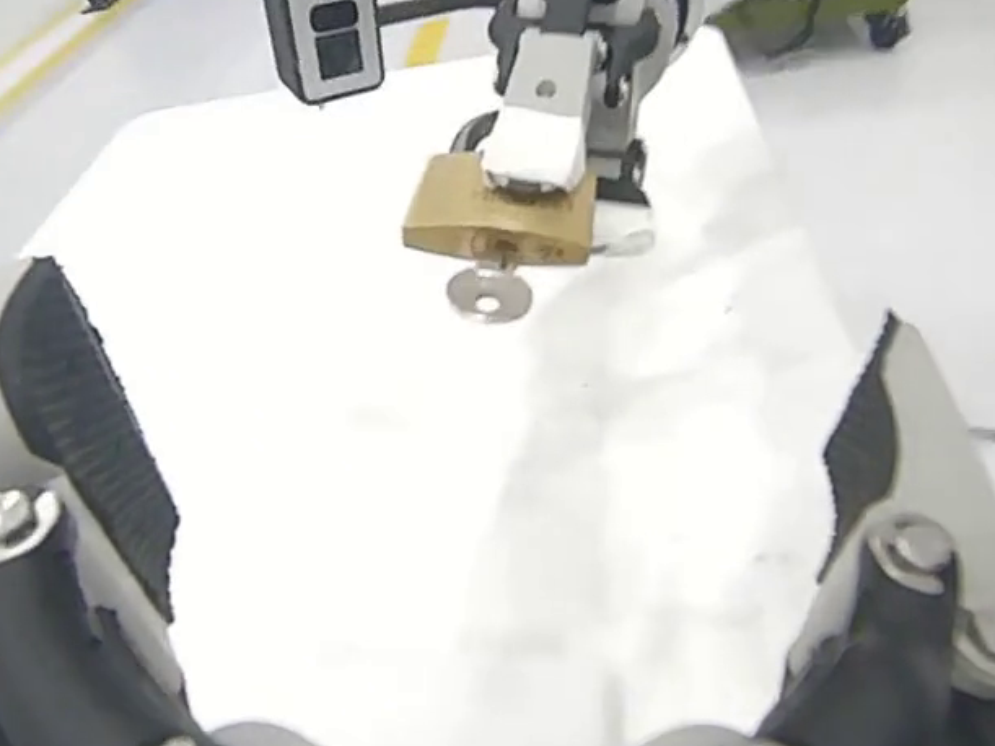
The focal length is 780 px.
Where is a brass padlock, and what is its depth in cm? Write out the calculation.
Location: (463, 219)
Edge pixels: (414, 196), (591, 231)
Apparent size = √((591 − 414)² + (231 − 196)²) = 180 px
Physical size ≈ 4.4 cm
Distance from the camera = focal length × physical size ÷ apparent size = 780 × 4.4 ÷ 180 = 19.1 cm
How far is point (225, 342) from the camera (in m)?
0.494
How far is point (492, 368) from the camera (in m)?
0.434
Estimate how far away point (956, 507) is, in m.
0.092
